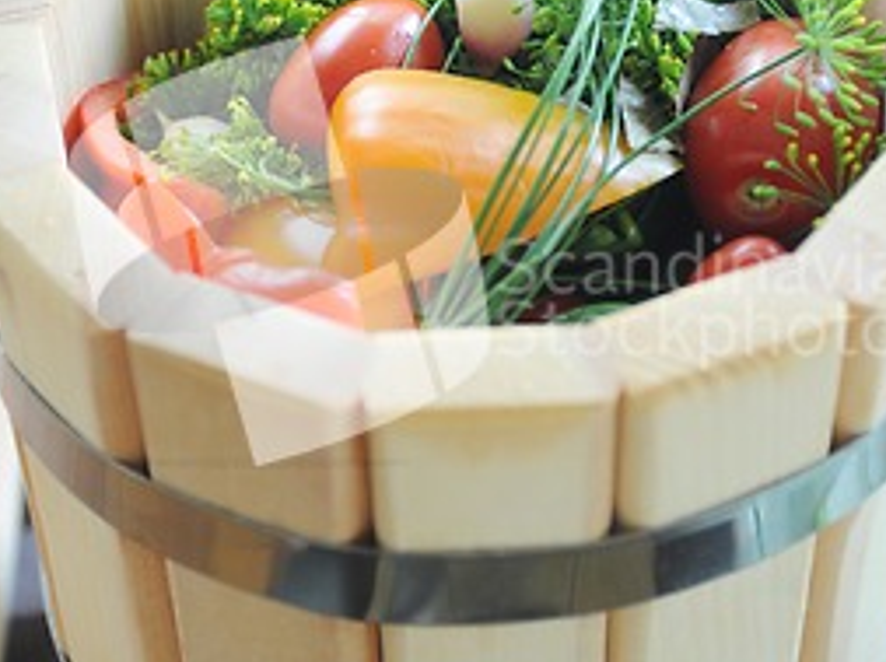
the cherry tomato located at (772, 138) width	4.3 cm
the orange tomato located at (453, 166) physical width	4.5 cm
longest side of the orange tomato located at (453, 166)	7.3 cm
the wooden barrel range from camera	79.0 cm
